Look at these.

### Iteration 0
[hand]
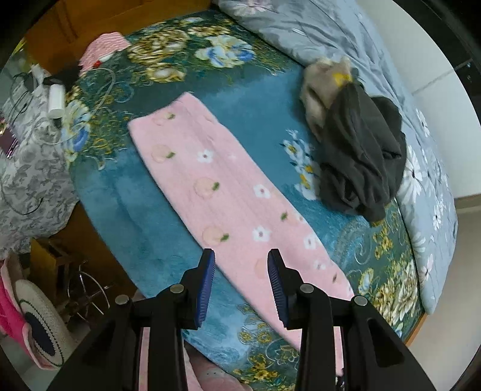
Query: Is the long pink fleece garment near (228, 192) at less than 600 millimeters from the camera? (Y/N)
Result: Y
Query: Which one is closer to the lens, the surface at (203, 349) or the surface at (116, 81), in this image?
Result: surface at (203, 349)

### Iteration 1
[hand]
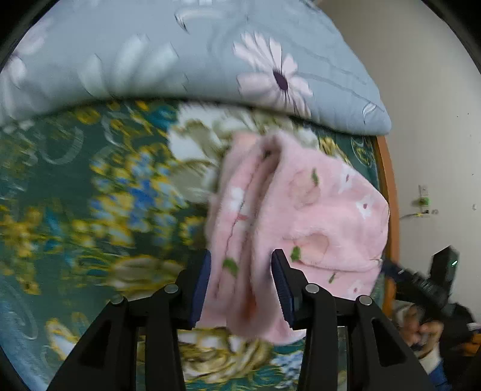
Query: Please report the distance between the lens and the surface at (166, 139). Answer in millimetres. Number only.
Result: 194
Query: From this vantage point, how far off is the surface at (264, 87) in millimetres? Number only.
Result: 200
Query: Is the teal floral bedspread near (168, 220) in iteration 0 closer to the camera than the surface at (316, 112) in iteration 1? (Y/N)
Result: N
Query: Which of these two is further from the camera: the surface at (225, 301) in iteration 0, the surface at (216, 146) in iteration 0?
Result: surface at (216, 146) in iteration 0
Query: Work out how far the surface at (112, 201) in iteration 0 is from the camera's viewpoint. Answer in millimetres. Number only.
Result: 327
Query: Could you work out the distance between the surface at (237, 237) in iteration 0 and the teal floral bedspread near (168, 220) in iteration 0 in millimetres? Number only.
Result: 142
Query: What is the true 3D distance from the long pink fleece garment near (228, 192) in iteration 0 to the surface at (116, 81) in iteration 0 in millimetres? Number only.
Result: 481
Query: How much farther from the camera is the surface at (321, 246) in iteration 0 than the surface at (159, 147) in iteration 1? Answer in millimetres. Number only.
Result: 181
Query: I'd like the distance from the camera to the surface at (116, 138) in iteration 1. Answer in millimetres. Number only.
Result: 170
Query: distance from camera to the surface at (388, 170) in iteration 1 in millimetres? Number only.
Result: 427
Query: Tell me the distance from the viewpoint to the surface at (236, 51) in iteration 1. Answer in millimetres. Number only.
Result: 175
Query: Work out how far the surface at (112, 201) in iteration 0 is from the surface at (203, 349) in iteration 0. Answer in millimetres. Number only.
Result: 378
